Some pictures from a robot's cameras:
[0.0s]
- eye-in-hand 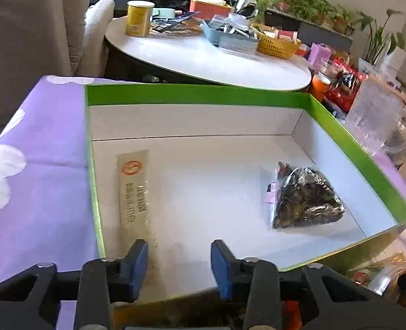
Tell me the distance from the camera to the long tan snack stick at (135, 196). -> About 23.5cm from the camera.
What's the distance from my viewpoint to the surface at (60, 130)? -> I'd estimate 28.8cm.
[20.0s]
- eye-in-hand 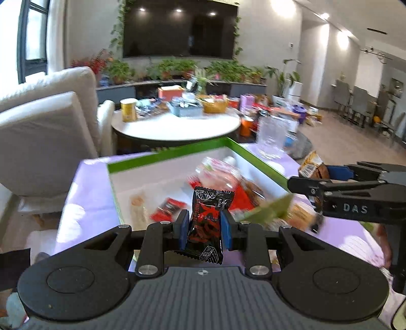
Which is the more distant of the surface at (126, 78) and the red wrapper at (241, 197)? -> The surface at (126, 78) is deeper.
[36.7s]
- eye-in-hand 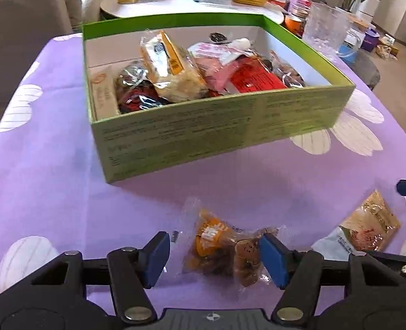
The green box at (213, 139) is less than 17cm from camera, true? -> Nope.
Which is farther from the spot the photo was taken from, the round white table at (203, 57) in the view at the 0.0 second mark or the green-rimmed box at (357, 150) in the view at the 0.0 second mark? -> The round white table.
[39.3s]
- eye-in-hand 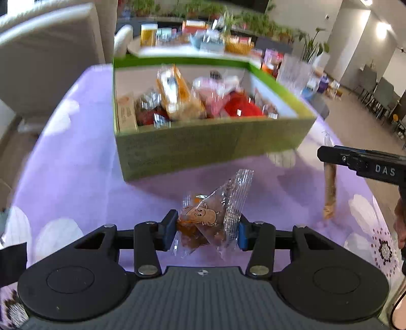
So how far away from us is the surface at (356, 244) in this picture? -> The camera is 19.0cm from the surface at (356, 244).
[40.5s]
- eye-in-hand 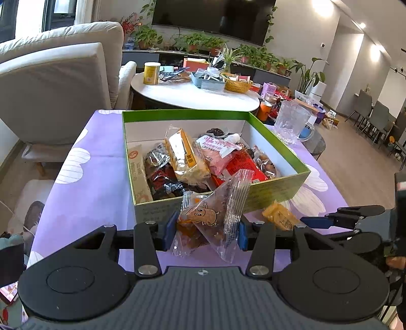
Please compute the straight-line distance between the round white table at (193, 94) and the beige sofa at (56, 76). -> Close to 63.5cm.
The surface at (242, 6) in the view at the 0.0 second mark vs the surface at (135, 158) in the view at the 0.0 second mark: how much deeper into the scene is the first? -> By about 89.0cm.
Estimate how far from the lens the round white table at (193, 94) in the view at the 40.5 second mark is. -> It's roughly 88.0cm from the lens.
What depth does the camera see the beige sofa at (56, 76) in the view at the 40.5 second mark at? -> 38.0cm from the camera.
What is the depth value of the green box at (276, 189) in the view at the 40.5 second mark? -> Roughly 26.8cm from the viewpoint.
